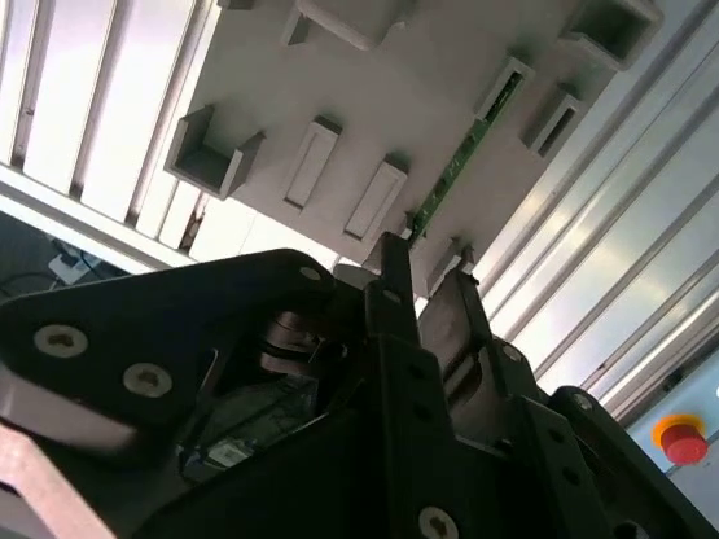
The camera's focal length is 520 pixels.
breadth of the red button: 2.7 centimeters
camera-to-green strip at [482, 126] distance: 29.2 centimeters
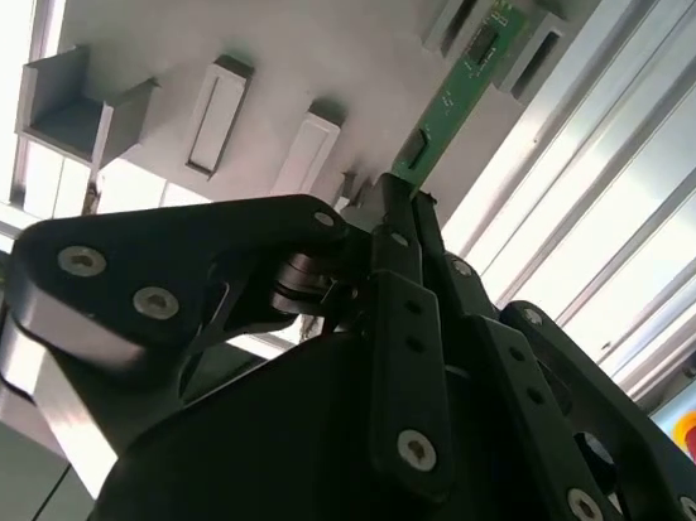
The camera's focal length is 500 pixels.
camera-to-green strip distance: 16.4 centimeters
